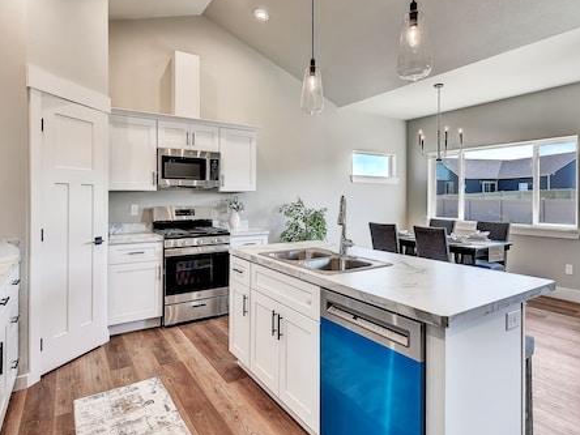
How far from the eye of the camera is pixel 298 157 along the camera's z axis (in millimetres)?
5548

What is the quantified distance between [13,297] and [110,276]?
1134mm

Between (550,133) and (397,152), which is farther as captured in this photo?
(397,152)

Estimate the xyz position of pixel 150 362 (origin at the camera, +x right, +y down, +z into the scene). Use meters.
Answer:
(-1.15, 1.20, 2.99)

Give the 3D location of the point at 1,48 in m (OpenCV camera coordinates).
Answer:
(-2.00, -1.17, 2.51)

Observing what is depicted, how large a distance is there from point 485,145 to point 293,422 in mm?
5169

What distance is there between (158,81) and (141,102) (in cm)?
34

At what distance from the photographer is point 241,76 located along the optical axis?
503 centimetres

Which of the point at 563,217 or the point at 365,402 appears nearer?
the point at 365,402

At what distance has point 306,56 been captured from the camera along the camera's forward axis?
191 inches

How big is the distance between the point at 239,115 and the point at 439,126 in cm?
342

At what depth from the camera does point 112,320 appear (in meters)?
3.51

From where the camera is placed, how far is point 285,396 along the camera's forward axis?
2.17 m

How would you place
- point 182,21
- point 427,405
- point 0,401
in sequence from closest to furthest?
1. point 427,405
2. point 0,401
3. point 182,21

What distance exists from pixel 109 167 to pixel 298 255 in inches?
91.3

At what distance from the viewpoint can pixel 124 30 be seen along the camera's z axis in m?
4.17

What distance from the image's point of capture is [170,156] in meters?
4.04

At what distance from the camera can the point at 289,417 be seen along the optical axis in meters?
2.22

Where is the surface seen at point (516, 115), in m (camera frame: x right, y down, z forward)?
(3.29, -1.48, 5.24)

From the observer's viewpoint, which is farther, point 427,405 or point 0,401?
point 0,401

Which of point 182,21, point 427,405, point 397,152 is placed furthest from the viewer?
point 397,152

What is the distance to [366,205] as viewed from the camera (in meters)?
6.36

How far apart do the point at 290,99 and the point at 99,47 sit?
2838 millimetres
